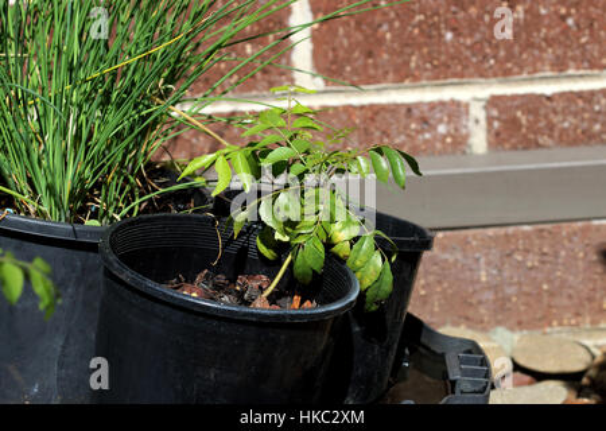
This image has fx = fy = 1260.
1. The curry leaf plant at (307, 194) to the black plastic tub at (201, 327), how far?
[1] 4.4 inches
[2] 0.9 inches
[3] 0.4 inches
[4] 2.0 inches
[1]
